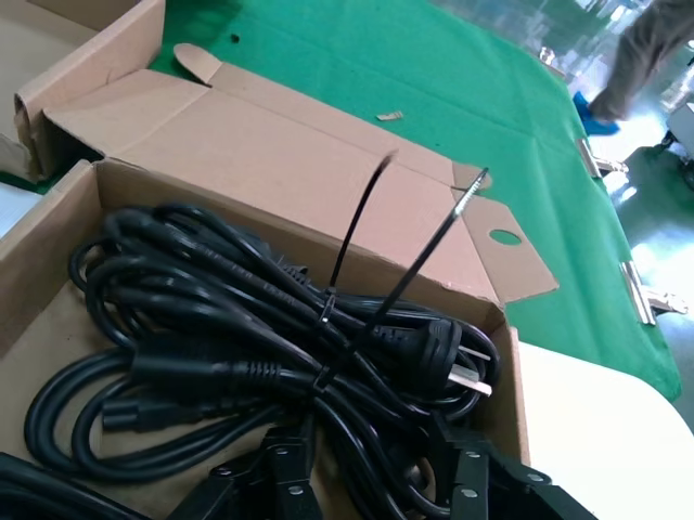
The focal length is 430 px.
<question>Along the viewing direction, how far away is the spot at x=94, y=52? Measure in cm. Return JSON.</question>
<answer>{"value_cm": 25.2}</answer>
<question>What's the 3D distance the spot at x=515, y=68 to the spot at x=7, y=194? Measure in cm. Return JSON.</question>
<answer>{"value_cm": 65.5}</answer>
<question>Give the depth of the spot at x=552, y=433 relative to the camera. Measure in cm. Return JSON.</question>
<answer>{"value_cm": 27.1}</answer>
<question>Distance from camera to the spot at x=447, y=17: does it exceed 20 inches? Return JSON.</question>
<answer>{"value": true}</answer>
